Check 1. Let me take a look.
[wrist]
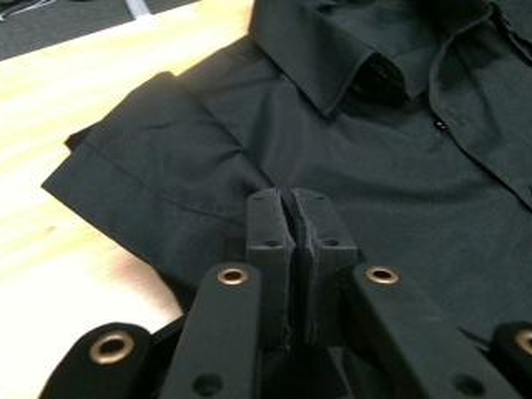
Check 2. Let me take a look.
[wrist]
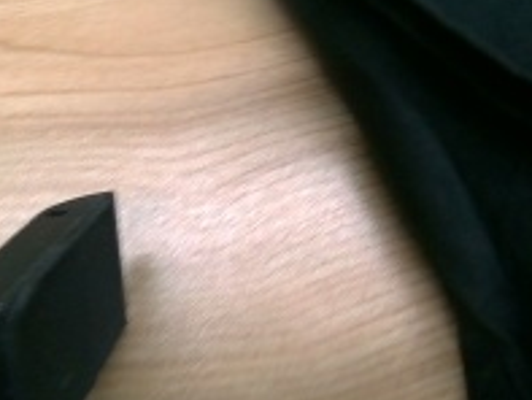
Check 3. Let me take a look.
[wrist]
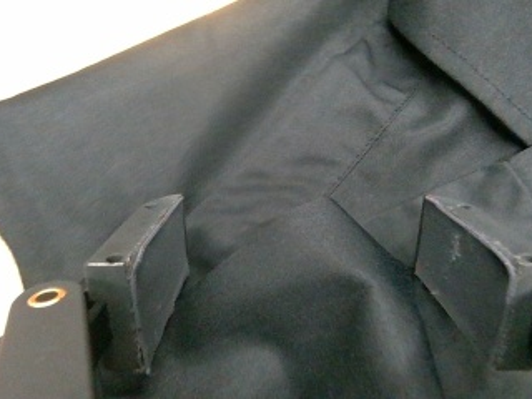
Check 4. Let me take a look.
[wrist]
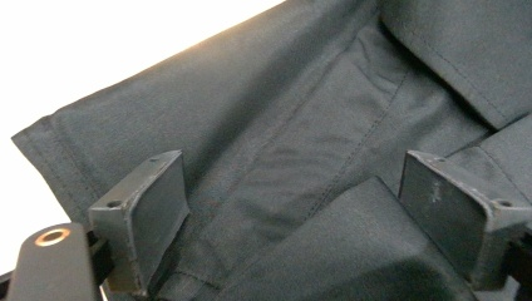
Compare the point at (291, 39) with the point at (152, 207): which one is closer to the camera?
The point at (152, 207).
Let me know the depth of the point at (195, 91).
6.1 inches.
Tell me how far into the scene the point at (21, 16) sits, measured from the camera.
6.2 inches.
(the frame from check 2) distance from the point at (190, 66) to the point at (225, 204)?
1.3 inches.
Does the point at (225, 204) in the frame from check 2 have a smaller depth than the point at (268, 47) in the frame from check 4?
Yes.
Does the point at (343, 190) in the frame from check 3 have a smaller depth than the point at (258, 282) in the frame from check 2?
No.
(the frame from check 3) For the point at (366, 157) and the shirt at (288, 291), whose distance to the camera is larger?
The point at (366, 157).
